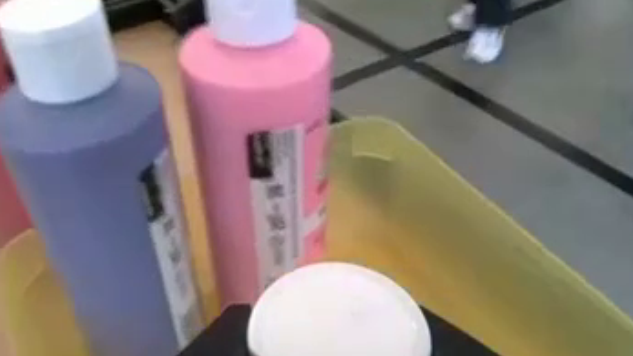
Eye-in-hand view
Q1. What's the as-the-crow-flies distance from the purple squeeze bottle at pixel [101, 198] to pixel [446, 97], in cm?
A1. 190.4

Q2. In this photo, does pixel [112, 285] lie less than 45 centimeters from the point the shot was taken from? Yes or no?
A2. Yes.

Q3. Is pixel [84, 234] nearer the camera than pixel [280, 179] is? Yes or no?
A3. Yes.

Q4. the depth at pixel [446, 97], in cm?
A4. 199.1

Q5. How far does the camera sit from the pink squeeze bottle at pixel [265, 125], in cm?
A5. 18.5

